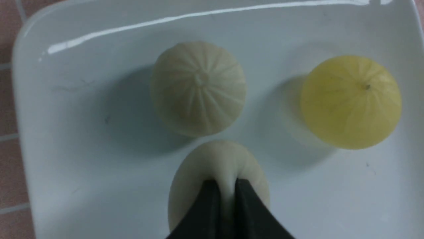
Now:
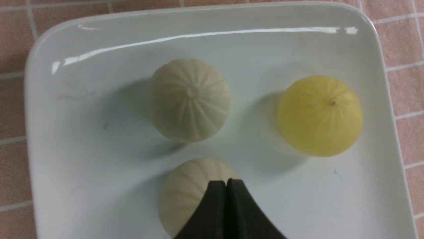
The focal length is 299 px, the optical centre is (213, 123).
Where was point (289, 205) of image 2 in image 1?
[314, 203]
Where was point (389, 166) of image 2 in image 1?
out of view
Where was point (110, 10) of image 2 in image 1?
out of view
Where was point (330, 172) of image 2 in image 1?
[360, 165]
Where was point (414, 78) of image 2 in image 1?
out of view
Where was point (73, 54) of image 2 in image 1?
[67, 39]
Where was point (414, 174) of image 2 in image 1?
out of view
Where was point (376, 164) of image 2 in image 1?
[414, 155]
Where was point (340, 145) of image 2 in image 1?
[375, 136]
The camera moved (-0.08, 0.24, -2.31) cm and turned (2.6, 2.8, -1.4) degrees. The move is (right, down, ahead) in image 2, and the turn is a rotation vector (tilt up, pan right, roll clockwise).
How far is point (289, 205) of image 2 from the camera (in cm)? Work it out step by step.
In image 1: (314, 203)
Lens distortion: small
With the camera's turn undone = (314, 203) rotated by (-2.6, -2.8, 1.4) degrees = (297, 219)
Disparity in y = 219 - 205 = 14 px
Pixels from centre = 219 - 123 = 96 px
Depth = (focal length * move down - pixels from centre * move ahead) / disparity = (299 * 0.24 - 96 * (-2.31)) / 14 = (71.76 - (-221.76)) / 14 = 293.52 / 14 = 21.0 cm
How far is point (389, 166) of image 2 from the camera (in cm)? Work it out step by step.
In image 1: out of view, so can't triangulate
Depth: about 24.2 cm
